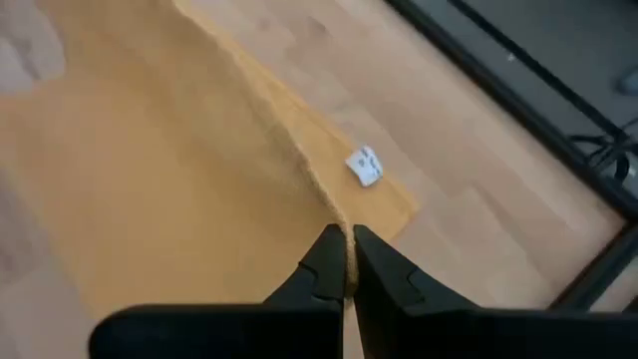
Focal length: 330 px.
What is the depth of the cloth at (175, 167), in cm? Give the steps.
True size: about 34.4 cm
Edge pixels: (76, 285), (261, 67)
Apparent size = sqrt((261 - 76)^2 + (285 - 67)^2) = 286 px
Depth = focal length * true size / apparent size = 330 * 34.4 / 286 = 39.7 cm
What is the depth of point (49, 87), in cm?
43.3
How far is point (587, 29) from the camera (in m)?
1.631
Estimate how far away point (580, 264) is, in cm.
36.2
